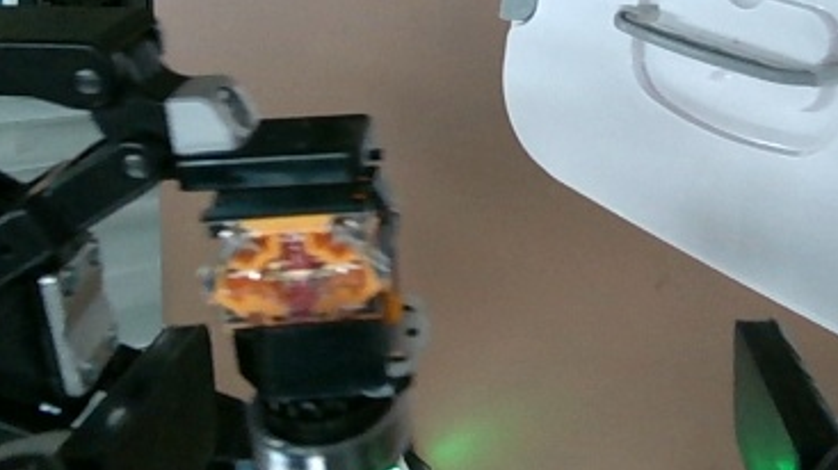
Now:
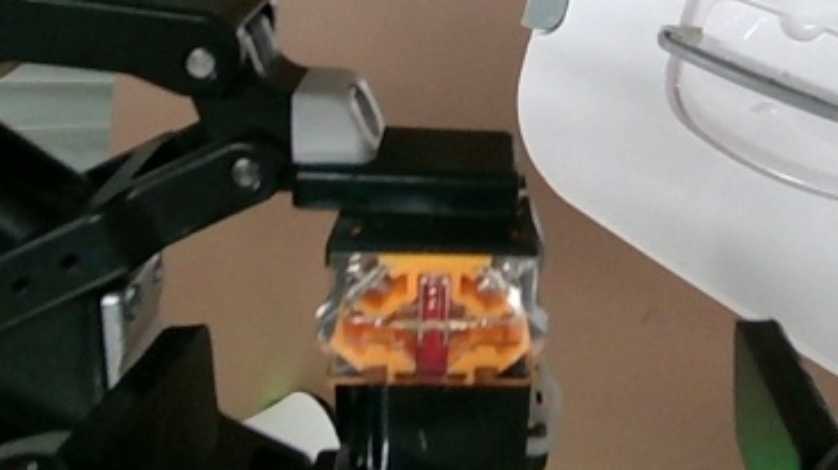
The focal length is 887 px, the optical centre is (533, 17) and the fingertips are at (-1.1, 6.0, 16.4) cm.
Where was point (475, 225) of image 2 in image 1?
[325, 191]
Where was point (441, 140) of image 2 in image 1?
[303, 125]
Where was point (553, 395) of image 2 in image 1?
[423, 329]
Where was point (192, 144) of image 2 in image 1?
[97, 147]
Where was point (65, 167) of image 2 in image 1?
[9, 178]
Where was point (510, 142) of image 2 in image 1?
[365, 121]
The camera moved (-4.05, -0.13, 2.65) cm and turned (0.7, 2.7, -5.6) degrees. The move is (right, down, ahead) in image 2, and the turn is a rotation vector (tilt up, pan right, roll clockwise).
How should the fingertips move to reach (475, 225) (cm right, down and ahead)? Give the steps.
Same point in image 1: (325, 191)
Lens distortion: small
Without the rotation = (325, 191) rotated by (-0.7, -2.7, 5.6) degrees = (263, 181)
Shift in x = 263 - 475 = -212 px
Pixels from centre = 263 - 533 = -270 px
Depth = (focal length * move right - pixels from centre * move ahead) / shift = (887 * (-4.05) - (-270) * 2.65) / (-212) = (-3592.35 - (-715.5)) / (-212) = -2876.85 / (-212) = 13.6 cm
Right of the camera = (x - centre x) * depth / focal length = (475 - 533) * 13.6 / 887 = -0.9 cm
Down from the camera = (y - centre y) * depth / focal length = (225 - 17) * 13.6 / 887 = 3.2 cm
From the fingertips = (right, down, depth) - fingertips = (-0.9, 3.2, 13.6) - (-1.1, 6.0, 16.4) = (0.2, -2.8, -2.8) cm
Between the fingers? no
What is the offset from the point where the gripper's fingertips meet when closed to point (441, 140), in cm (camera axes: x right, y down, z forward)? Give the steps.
Same point in image 1: (303, 125)
Lens distortion: small
Without the rotation = (303, 125) rotated by (-0.7, -2.7, 5.6) degrees = (247, 112)
Shift in x = 247 - 441 = -194 px
Pixels from centre = 247 - 533 = -286 px
Depth = (focal length * move right - pixels from centre * move ahead) / shift = (887 * (-4.05) - (-286) * 2.65) / (-194) = (-3592.35 - (-757.9)) / (-194) = -2834.45 / (-194) = 14.6 cm
Right of the camera = (x - centre x) * depth / focal length = (441 - 533) * 14.6 / 887 = -1.5 cm
Down from the camera = (y - centre y) * depth / focal length = (140 - 17) * 14.6 / 887 = 2.0 cm
From the fingertips = (right, down, depth) - fingertips = (-1.5, 2.0, 14.6) - (-1.1, 6.0, 16.4) = (-0.4, -4.0, -1.8) cm
Between the fingers? no
